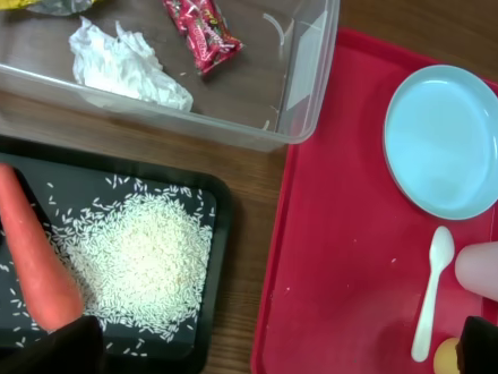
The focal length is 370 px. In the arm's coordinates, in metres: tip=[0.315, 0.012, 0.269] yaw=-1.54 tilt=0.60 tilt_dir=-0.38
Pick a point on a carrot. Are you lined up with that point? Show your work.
Carrot: pixel (51, 294)
Where the gripper would land if lowered straight down: (209, 264)
Error right in the image: about -0.127 m
Error up in the image: about -0.021 m
Image right, in the arm's axes = (cos(yaw), sin(yaw)) = (cos(-1.54), sin(-1.54)) = (0.031, -1.000)
Image up, in the arm's axes = (-sin(yaw), cos(yaw)) = (1.000, 0.031)
Move = error right * image right + error up * image up = -0.127 * (0.031, -1.000) + (-0.021) * (1.000, 0.031) = (-0.025, 0.126) m
Target = tip + move = (0.315, 0.012) + (-0.025, 0.126) = (0.290, 0.138) m
Length of the move = sqrt((-0.025)^2 + 0.126^2) = 0.128 m
Lined up (within 0.02 m)? 0.128 >= 0.02, so no
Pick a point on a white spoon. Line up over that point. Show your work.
White spoon: pixel (444, 245)
Where the gripper would land if lowered straight down: (209, 264)
Error right in the image: about 0.274 m
Error up in the image: about 0.019 m
Image right, in the arm's axes = (cos(yaw), sin(yaw)) = (cos(-1.54), sin(-1.54)) = (0.031, -1.000)
Image up, in the arm's axes = (-sin(yaw), cos(yaw)) = (1.000, 0.031)
Move = error right * image right + error up * image up = 0.274 * (0.031, -1.000) + 0.019 * (1.000, 0.031) = (0.027, -0.273) m
Target = tip + move = (0.315, 0.012) + (0.027, -0.273) = (0.342, -0.261) m
Length of the move = sqrt(0.027^2 + (-0.273)^2) = 0.274 m
Lined up before the move (within 0.02 m)? 0.274 >= 0.02, so no
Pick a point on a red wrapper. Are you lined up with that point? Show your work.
Red wrapper: pixel (197, 17)
Where the gripper would land if lowered straight down: (209, 264)
Error right in the image: about -0.020 m
Error up in the image: about 0.235 m
Image right, in the arm's axes = (cos(yaw), sin(yaw)) = (cos(-1.54), sin(-1.54)) = (0.031, -1.000)
Image up, in the arm's axes = (-sin(yaw), cos(yaw)) = (1.000, 0.031)
Move = error right * image right + error up * image up = -0.020 * (0.031, -1.000) + 0.235 * (1.000, 0.031) = (0.234, 0.027) m
Target = tip + move = (0.315, 0.012) + (0.234, 0.027) = (0.549, 0.039) m
Length of the move = sqrt(0.234^2 + 0.027^2) = 0.236 m
Lined up (within 0.02 m)? 0.236 >= 0.02, so no
